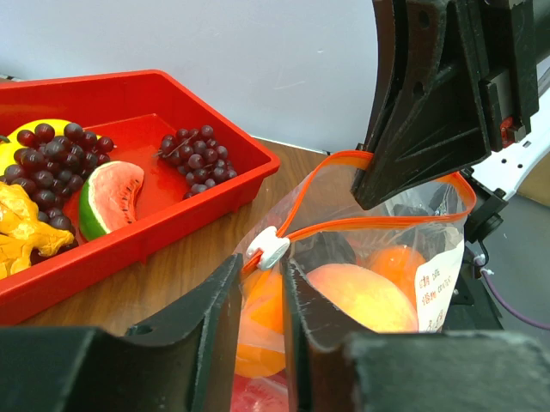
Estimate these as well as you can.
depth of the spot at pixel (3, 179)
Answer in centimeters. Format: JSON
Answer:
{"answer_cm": 34.5}
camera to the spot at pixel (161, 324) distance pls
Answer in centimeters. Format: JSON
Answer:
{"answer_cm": 7.5}
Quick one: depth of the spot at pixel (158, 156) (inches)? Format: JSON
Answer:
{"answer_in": 19.6}
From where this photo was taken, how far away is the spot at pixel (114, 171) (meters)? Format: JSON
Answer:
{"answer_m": 0.417}
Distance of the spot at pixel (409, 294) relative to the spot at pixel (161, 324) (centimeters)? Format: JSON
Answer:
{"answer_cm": 16.7}
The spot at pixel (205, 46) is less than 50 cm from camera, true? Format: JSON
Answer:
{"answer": false}
